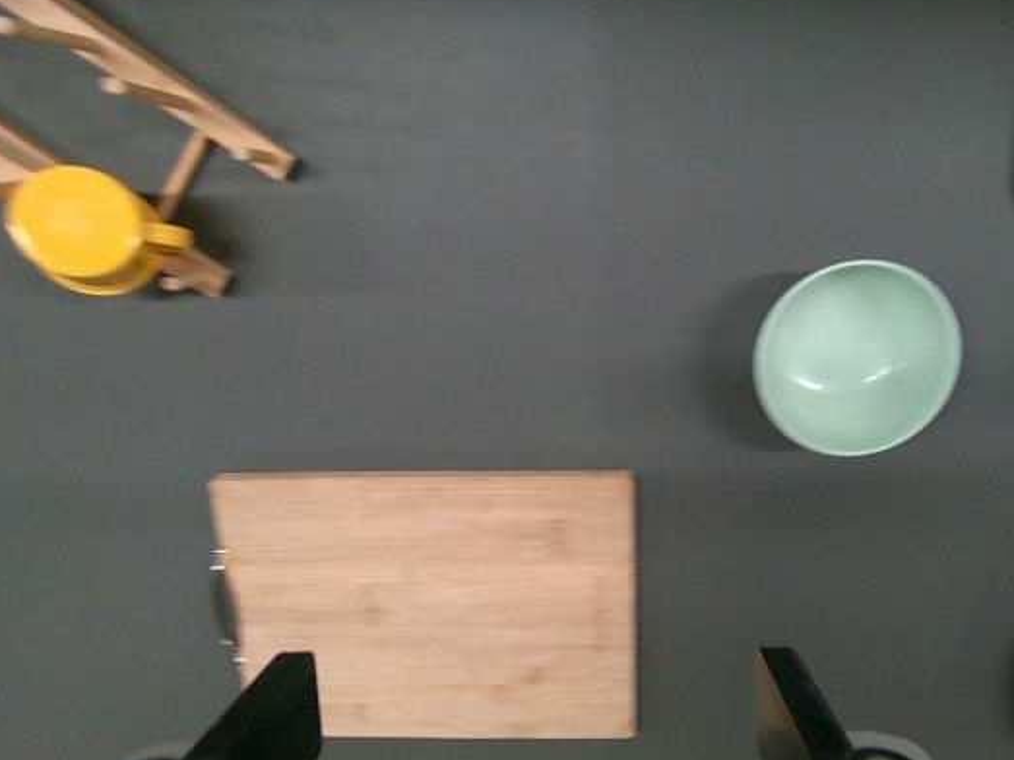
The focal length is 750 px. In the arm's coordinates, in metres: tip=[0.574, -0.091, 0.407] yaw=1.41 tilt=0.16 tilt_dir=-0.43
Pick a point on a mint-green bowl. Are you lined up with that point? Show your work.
Mint-green bowl: pixel (859, 346)
Where the gripper would land: (597, 362)
Error right in the picture ~ 0.192 m
Error up in the picture ~ 0.012 m
Picture right, in the arm's axes = (cos(yaw), sin(yaw)) = (cos(1.41), sin(1.41)) = (0.160, 0.987)
Picture up, in the arm's axes = (-sin(yaw), cos(yaw)) = (-0.987, 0.160)
Move = error right * picture right + error up * picture up = 0.192 * (0.160, 0.987) + 0.012 * (-0.987, 0.160) = (0.019, 0.191) m
New position = tip + move = (0.574, -0.091) + (0.019, 0.191) = (0.593, 0.100) m
Length of the move = sqrt(0.019**2 + 0.191**2) = 0.192 m
Lined up (within 0.02 m)? 0.192 >= 0.02, so no
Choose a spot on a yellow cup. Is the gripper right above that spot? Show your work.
Yellow cup: pixel (74, 221)
Where the gripper would land: (597, 362)
Error right in the picture ~ -0.308 m
Error up in the picture ~ 0.111 m
Picture right, in the arm's axes = (cos(yaw), sin(yaw)) = (cos(1.41), sin(1.41)) = (0.160, 0.987)
Picture up, in the arm's axes = (-sin(yaw), cos(yaw)) = (-0.987, 0.160)
Move = error right * picture right + error up * picture up = -0.308 * (0.160, 0.987) + 0.111 * (-0.987, 0.160) = (-0.159, -0.286) m
New position = tip + move = (0.574, -0.091) + (-0.159, -0.286) = (0.415, -0.377) m
Length of the move = sqrt((-0.159)**2 + (-0.286)**2) = 0.327 m
Lined up (within 0.02 m)? 0.327 >= 0.02, so no
